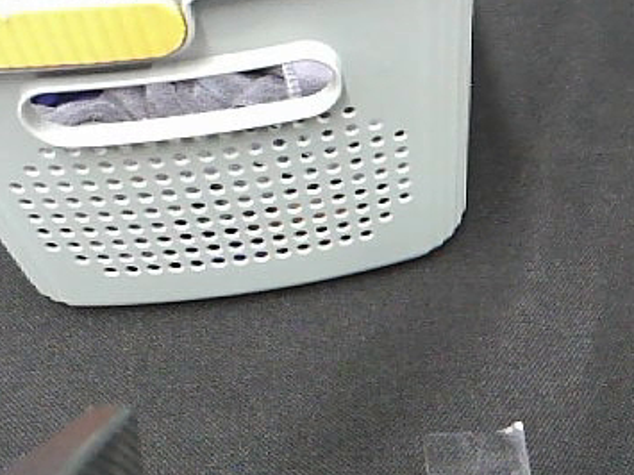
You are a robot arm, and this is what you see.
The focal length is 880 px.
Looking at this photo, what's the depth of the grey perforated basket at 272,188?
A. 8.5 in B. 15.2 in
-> B
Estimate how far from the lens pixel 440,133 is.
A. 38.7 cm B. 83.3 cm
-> A
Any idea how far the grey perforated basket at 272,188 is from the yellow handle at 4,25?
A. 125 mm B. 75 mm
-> A
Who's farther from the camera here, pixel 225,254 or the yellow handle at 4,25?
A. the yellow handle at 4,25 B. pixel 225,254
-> B
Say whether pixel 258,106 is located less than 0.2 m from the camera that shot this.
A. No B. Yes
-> A
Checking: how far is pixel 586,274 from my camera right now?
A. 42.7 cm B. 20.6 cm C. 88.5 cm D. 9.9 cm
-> A
